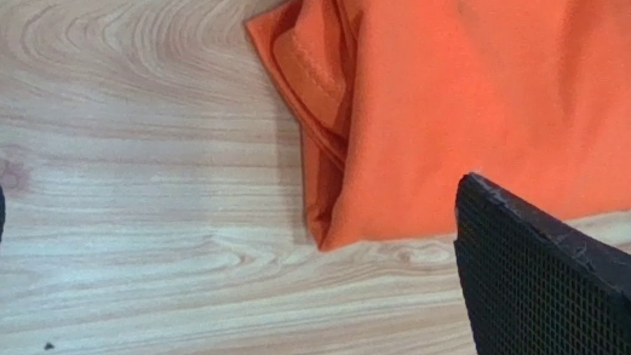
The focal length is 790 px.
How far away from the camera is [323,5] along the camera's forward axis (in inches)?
12.39

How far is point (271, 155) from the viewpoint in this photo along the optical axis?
0.326 meters

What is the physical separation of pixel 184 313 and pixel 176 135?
0.068 m

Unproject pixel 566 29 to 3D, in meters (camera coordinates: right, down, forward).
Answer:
(0.121, -0.073, 0.392)

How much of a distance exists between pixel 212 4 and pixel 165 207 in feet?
0.270

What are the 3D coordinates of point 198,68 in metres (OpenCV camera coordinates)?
(-0.047, -0.043, 0.303)

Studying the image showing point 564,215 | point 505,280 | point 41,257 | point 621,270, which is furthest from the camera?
point 564,215

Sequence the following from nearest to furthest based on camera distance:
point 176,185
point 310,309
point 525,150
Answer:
point 176,185
point 310,309
point 525,150

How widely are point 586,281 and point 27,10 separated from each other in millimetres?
221

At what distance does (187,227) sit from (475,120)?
0.441ft

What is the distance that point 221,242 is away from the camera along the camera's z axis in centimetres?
31.3

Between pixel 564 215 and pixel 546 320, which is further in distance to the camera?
pixel 564 215

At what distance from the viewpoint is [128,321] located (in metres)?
0.290

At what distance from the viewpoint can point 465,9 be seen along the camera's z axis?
1.155ft

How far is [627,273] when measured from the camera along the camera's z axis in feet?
0.330

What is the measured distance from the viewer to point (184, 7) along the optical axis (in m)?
0.298

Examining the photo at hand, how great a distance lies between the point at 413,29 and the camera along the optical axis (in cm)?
33.8

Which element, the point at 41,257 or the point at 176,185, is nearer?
the point at 41,257

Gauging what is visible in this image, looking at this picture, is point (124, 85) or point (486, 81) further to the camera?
point (486, 81)

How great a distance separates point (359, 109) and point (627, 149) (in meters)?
0.178

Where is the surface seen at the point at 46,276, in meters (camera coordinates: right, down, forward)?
(-0.094, 0.035, 0.270)

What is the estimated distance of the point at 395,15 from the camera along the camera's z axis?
33.2cm

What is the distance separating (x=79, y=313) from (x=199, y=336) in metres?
0.051
